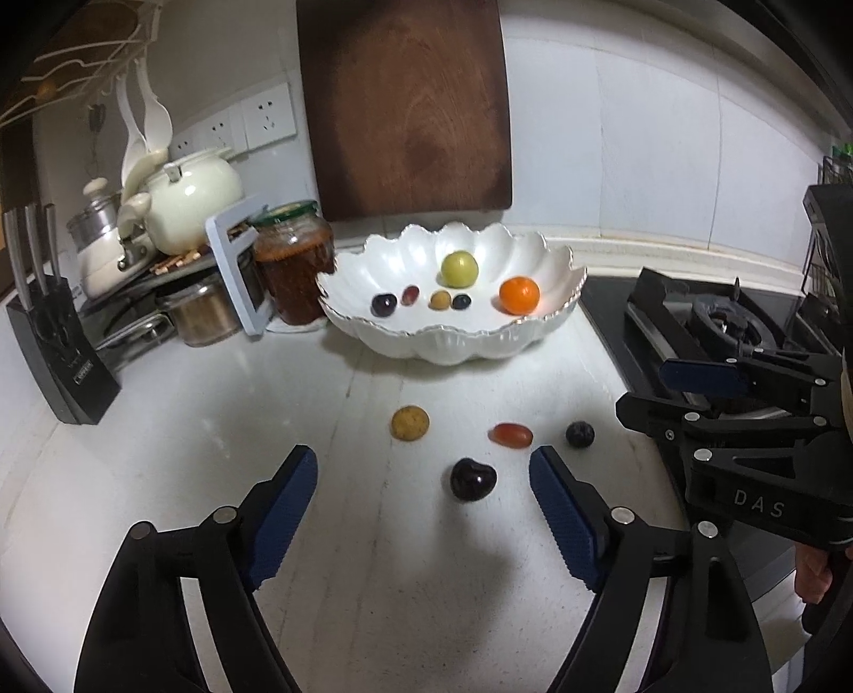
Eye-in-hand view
Relative to the yellow-brown round fruit at <409, 422>, the wooden cutting board at <405, 107> is, in the camera's directions, 1.2cm to the left, 36.7cm up and 9.2cm forward.
the location of the white scalloped bowl at <459, 347> relative to the dark cherry at <472, 478>, in camera left/right, up/down, forward/back: 0.3cm to the left, 8.2cm up and 5.7cm forward
versus the green-yellow fruit at <459, 270>, the white scalloped bowl at <459, 347> in camera depth: closer
